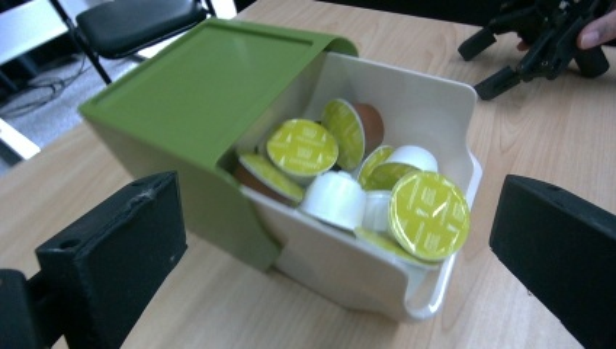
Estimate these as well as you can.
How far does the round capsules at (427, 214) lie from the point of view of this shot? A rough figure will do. 19 cm
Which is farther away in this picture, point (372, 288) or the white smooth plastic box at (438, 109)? The white smooth plastic box at (438, 109)
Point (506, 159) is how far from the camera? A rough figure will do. 30 cm
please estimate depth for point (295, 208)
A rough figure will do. 21 cm
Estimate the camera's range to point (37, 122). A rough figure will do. 139 cm
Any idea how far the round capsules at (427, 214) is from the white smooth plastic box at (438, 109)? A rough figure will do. 8 cm
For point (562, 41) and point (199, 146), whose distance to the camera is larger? Point (562, 41)
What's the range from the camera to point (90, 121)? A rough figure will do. 20 cm
